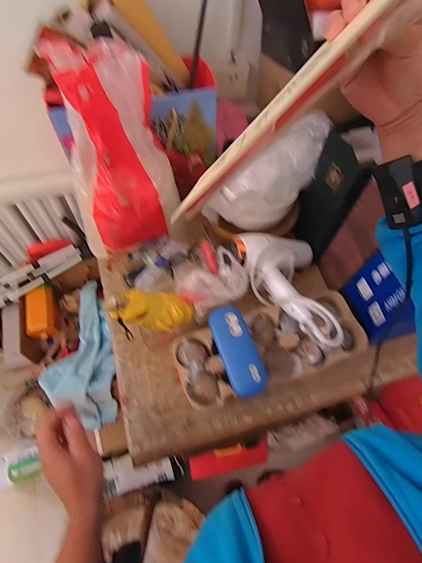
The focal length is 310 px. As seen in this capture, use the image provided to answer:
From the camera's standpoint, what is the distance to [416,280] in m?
0.364

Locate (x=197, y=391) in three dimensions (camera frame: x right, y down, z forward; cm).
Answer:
(-2.3, 19.1, 54.6)

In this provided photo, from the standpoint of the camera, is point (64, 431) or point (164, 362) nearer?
point (64, 431)

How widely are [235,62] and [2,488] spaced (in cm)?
162.4

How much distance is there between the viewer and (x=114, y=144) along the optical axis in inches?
20.21

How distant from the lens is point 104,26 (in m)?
0.558

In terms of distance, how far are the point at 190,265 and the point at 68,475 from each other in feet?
1.332

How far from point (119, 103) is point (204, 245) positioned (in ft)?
0.946

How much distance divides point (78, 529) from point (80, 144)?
557 millimetres

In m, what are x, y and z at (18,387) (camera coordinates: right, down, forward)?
(-0.728, 0.398, 1.179)

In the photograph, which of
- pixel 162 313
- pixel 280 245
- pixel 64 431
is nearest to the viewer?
pixel 64 431

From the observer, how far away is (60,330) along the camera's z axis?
1.092 meters

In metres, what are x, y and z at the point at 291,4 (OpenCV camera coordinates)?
(0.152, -0.524, 0.592)

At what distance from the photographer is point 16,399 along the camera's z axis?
117.6 centimetres

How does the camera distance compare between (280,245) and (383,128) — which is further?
(280,245)

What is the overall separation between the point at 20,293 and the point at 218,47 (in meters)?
0.951

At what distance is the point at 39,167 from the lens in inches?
34.57

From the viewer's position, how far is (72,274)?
42.46 inches

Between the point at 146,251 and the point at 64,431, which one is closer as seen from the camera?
the point at 64,431

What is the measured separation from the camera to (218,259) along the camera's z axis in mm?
643

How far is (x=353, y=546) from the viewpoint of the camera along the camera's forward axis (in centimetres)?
22.5

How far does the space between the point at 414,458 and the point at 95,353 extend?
854 mm

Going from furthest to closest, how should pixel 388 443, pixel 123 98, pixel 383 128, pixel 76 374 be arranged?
1. pixel 76 374
2. pixel 123 98
3. pixel 383 128
4. pixel 388 443
